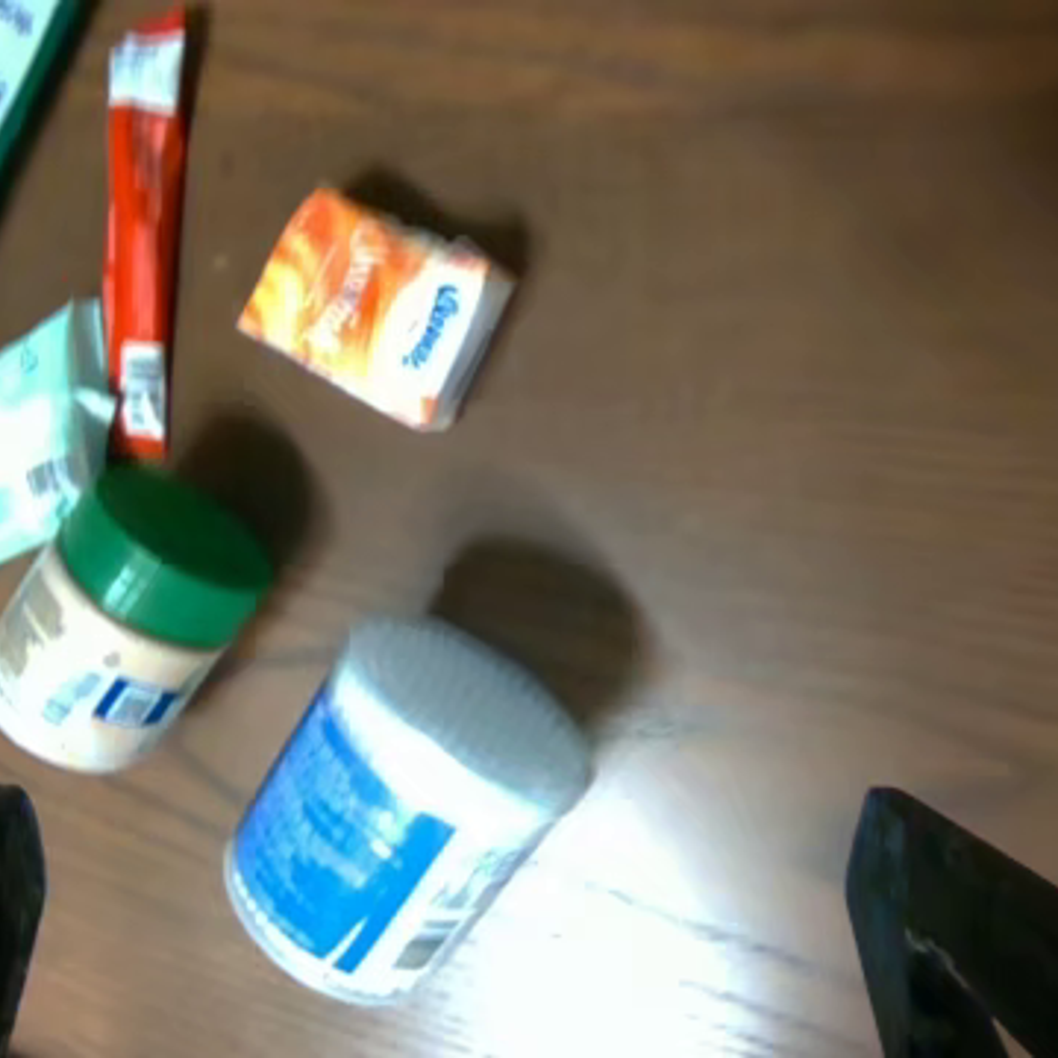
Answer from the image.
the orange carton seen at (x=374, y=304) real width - 5.0 centimeters.
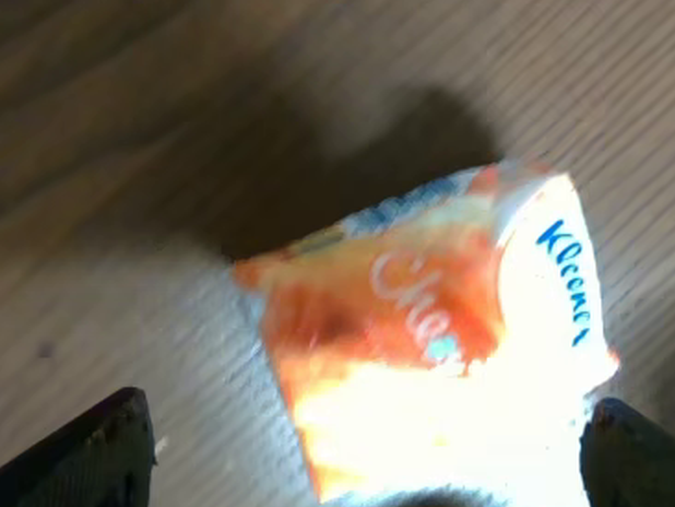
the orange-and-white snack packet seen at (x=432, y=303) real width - 6.7 centimeters.
